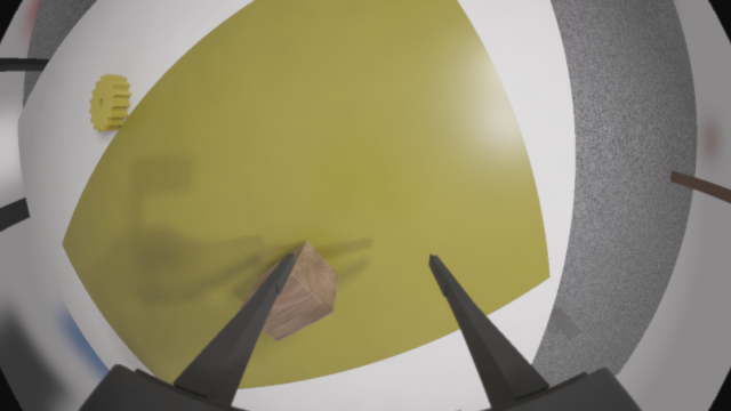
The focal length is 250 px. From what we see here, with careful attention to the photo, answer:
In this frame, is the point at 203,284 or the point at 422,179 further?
the point at 203,284

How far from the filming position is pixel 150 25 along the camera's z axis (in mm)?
121

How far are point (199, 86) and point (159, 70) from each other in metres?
0.055

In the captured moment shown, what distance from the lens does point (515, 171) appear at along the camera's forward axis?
16.6 centimetres

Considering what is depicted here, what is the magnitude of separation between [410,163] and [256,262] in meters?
0.141

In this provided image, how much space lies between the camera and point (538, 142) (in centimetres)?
15.9

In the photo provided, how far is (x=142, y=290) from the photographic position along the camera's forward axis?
7.80 inches

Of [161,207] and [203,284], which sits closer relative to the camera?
[161,207]

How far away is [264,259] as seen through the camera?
0.601 ft

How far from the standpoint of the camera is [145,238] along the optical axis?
0.586 ft

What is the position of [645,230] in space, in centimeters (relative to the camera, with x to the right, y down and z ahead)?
(267.3, 23.4, 125.8)

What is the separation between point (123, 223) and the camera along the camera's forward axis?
174 mm

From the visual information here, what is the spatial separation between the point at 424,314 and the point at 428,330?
2.3cm

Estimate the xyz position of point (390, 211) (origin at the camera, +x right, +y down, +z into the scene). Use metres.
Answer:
(0.017, 0.004, 0.173)

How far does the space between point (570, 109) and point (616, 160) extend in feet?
6.076

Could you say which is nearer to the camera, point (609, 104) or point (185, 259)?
point (185, 259)

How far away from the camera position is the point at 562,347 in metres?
1.584
